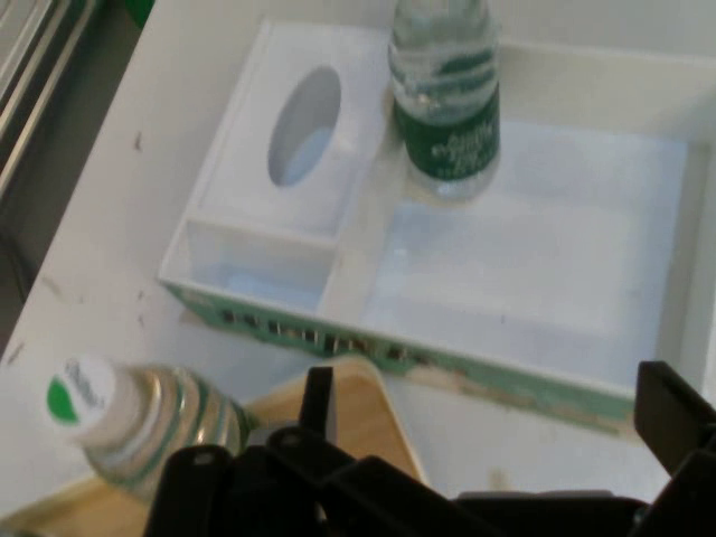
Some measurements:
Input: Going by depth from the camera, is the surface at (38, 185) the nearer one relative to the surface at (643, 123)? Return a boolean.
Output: False
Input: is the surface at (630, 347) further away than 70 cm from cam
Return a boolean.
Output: False
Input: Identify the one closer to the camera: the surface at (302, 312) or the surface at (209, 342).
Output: The surface at (302, 312)
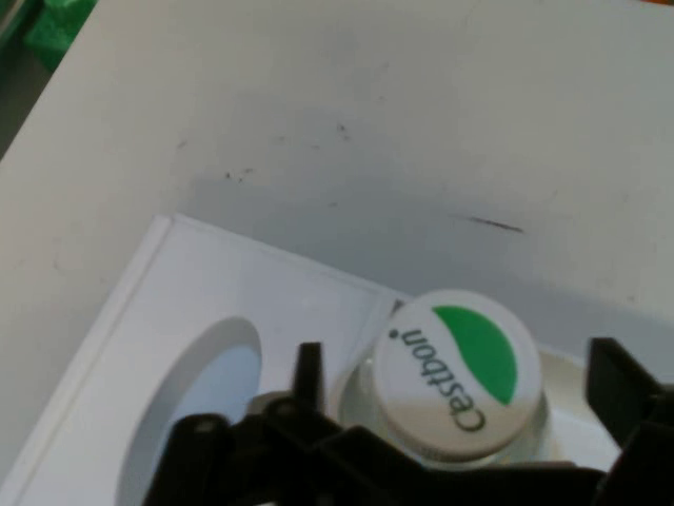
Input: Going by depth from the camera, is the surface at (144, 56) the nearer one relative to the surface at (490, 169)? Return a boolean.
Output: False
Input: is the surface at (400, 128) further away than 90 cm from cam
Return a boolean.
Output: False
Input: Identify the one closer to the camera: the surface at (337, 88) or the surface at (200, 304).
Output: The surface at (200, 304)
